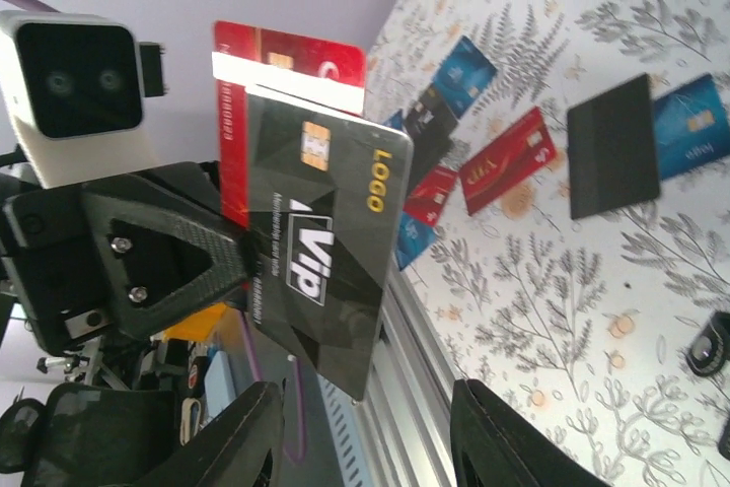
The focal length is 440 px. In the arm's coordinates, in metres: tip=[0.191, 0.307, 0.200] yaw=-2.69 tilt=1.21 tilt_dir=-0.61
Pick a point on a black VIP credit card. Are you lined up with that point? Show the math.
Black VIP credit card: at (327, 157)
Spot straight below the gripper: (716, 447)
Offset right in the image ≈ 0.006 m (measured parallel to the ground, though from here the point appears left of the landing spot)
Offset up in the image ≈ 0.056 m
Image right, in the arm's axes = (cos(yaw), sin(yaw)) = (cos(-2.69), sin(-2.69)) = (-0.900, -0.436)
Image up, in the arm's axes = (-sin(yaw), cos(yaw)) = (0.436, -0.900)
Move = offset right · image right + offset up · image up = 0.006 · (-0.900, -0.436) + 0.056 · (0.436, -0.900) = (0.019, -0.053) m
Target = tip + move = (0.191, 0.307) + (0.019, -0.053) = (0.210, 0.254) m
Length of the move = √(0.019² + (-0.053)²) = 0.056 m
Lined up (within 0.02 m)? 0.056 ≥ 0.02, so no
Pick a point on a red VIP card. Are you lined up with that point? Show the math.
Red VIP card: at (521, 151)
Spot straight below the gripper: (716, 447)
Offset right in the image ≈ -0.058 m
Offset up in the image ≈ 0.210 m
Image right, in the arm's axes = (cos(yaw), sin(yaw)) = (cos(-2.69), sin(-2.69)) = (-0.900, -0.436)
Image up, in the arm's axes = (-sin(yaw), cos(yaw)) = (0.436, -0.900)
Move = offset right · image right + offset up · image up = -0.058 · (-0.900, -0.436) + 0.210 · (0.436, -0.900) = (0.144, -0.164) m
Target = tip + move = (0.191, 0.307) + (0.144, -0.164) = (0.335, 0.143) m
Length of the move = √(0.144² + (-0.164)²) = 0.218 m
Lined up (within 0.02 m)? 0.218 ≥ 0.02, so no
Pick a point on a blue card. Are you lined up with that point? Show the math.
Blue card: at (695, 141)
Spot straight below the gripper: (716, 447)
Offset right in the image ≈ 0.041 m (measured parallel to the ground, though from here the point appears left of the landing spot)
Offset up in the image ≈ 0.148 m
Image right, in the arm's axes = (cos(yaw), sin(yaw)) = (cos(-2.69), sin(-2.69)) = (-0.900, -0.436)
Image up, in the arm's axes = (-sin(yaw), cos(yaw)) = (0.436, -0.900)
Move = offset right · image right + offset up · image up = 0.041 · (-0.900, -0.436) + 0.148 · (0.436, -0.900) = (0.028, -0.151) m
Target = tip + move = (0.191, 0.307) + (0.028, -0.151) = (0.219, 0.156) m
Length of the move = √(0.028² + (-0.151)²) = 0.154 m
Lined up (within 0.02 m)? 0.154 ≥ 0.02, so no
